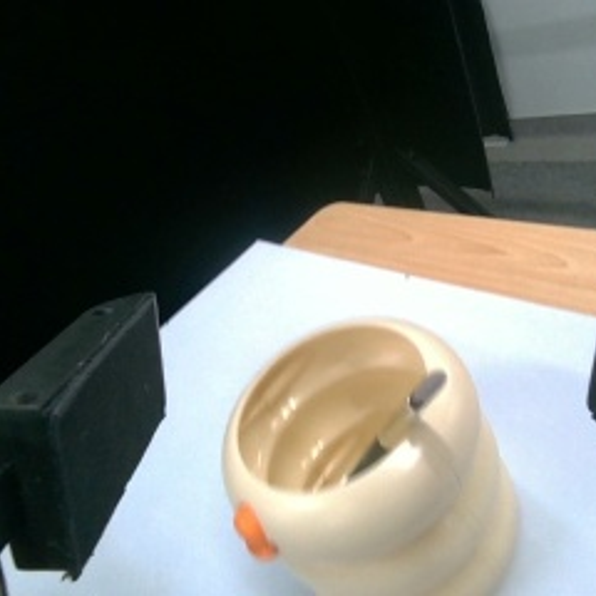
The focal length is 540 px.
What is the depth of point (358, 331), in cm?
22.9
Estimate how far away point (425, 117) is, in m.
1.396
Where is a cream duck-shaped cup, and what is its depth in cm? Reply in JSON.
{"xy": [366, 478], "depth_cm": 16.9}
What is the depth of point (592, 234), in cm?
38.5
